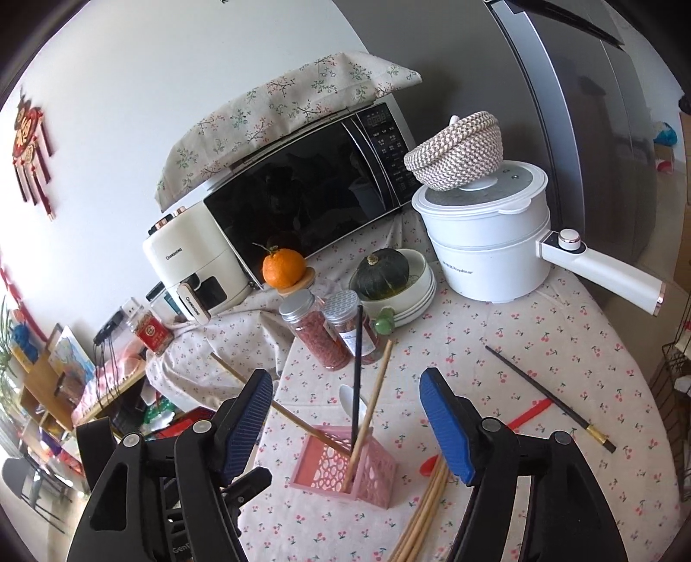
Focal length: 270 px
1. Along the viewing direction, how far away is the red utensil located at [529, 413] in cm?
24.5 cm
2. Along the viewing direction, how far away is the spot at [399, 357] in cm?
41.6 cm
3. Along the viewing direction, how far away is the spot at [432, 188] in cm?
38.7 cm
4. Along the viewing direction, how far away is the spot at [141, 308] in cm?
62.1 cm
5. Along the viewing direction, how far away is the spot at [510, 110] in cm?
34.2 cm
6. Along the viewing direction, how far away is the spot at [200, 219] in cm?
55.8 cm
